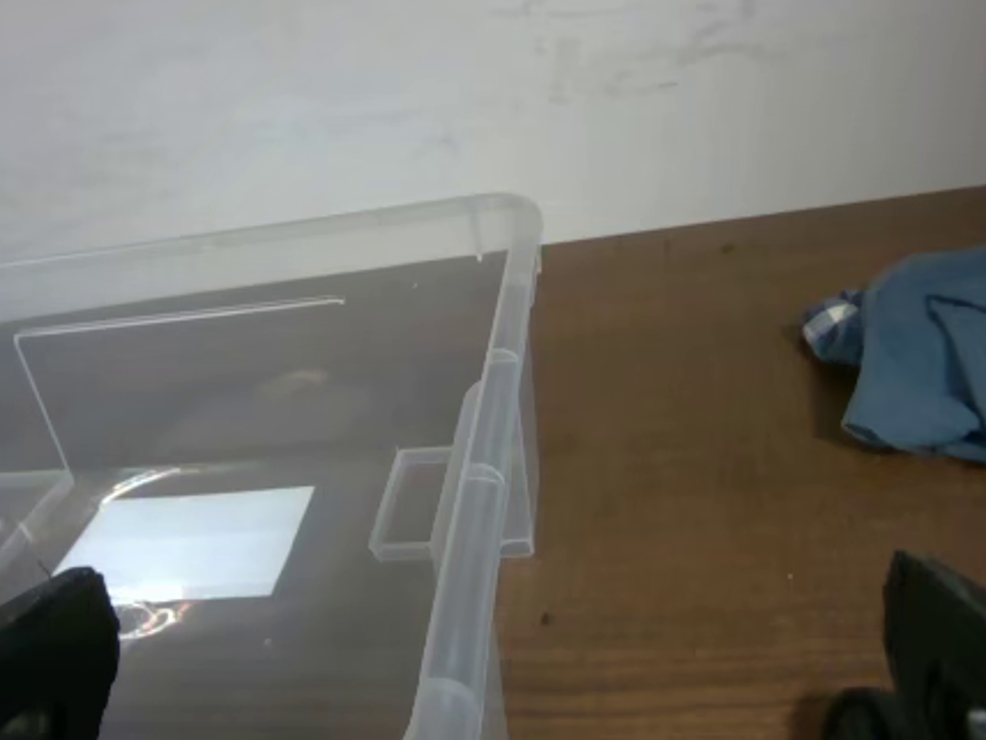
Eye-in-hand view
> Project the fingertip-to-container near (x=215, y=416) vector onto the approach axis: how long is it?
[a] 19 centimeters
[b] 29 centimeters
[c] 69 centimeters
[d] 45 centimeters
b
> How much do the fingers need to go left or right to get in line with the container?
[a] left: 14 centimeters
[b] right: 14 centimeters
a
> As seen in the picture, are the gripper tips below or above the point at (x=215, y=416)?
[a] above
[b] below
b
